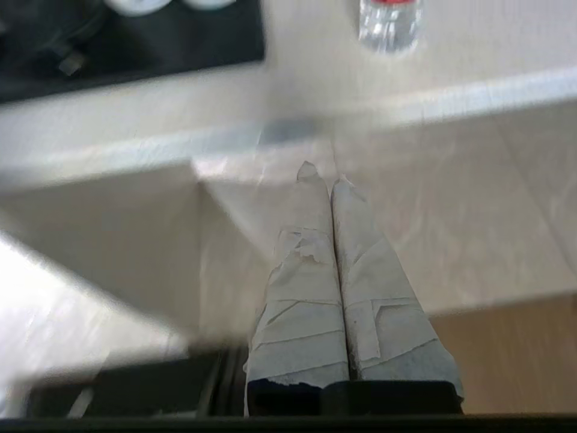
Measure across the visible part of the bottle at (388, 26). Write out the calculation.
Physical size ≈ 6.2 cm
Opposite edges: (359, 26), (419, 26)
Apparent size = 419 - 359 = 60 px
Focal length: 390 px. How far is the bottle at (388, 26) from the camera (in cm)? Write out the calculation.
Distance from the camera = focal length · physical size / apparent size = 390 · 6.2 / 60 = 40.3 cm
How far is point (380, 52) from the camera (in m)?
0.387
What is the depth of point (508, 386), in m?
0.988
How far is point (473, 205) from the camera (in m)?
1.193
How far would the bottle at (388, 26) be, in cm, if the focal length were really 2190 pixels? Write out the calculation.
Distance from the camera = focal length · physical size / apparent size = 2190 · 6.2 / 60 = 226.3 cm
